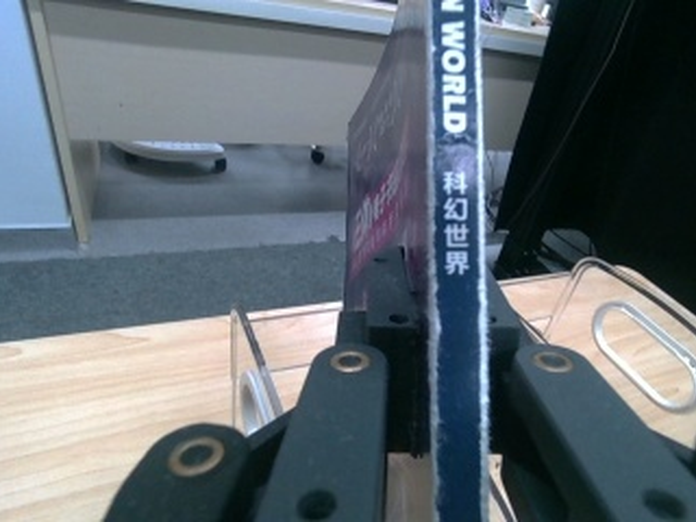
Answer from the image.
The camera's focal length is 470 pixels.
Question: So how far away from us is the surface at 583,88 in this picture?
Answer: 128.7 cm

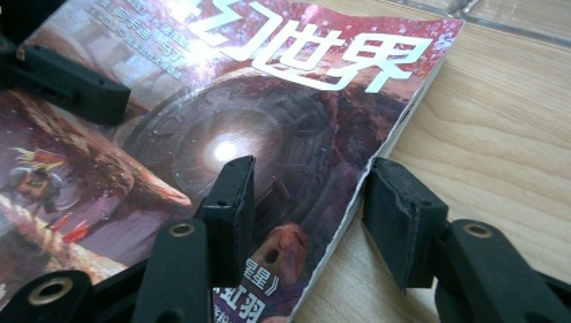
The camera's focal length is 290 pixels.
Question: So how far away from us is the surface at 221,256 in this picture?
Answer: 6.9 cm

